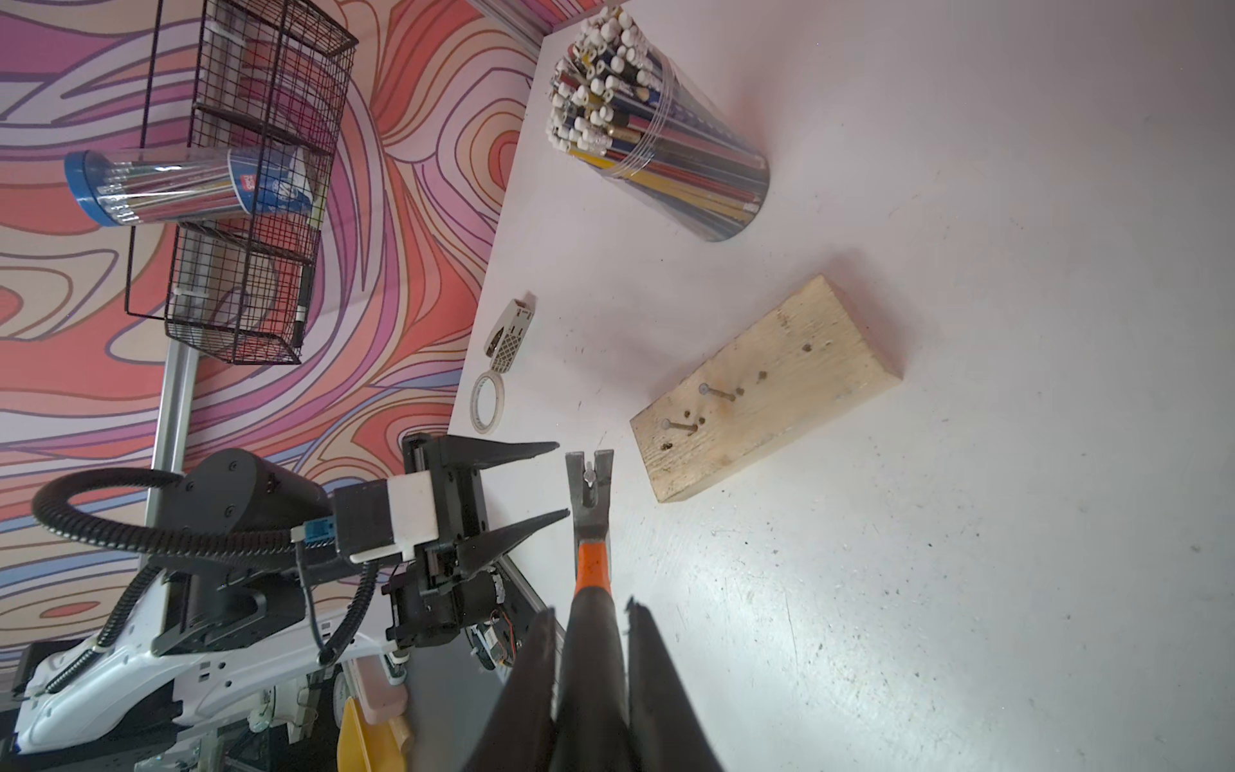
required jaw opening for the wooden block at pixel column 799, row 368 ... 3.3 inches.
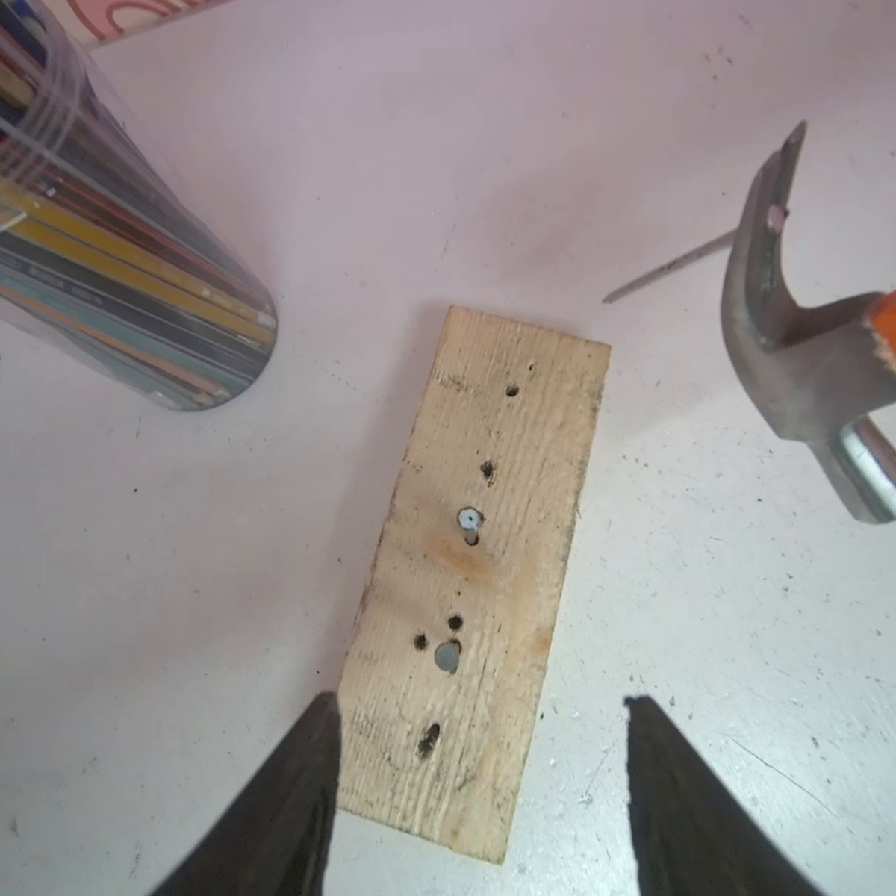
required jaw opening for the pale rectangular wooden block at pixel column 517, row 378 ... 3.1 inches.
